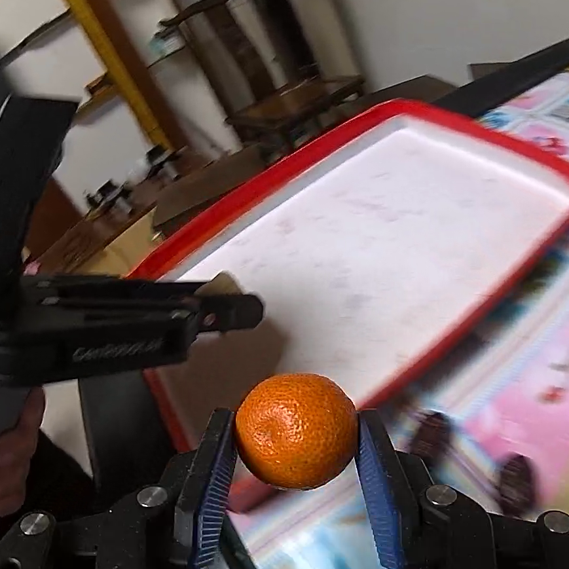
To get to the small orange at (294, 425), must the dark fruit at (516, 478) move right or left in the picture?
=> left
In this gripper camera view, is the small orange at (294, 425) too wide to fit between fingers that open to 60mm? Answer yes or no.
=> no
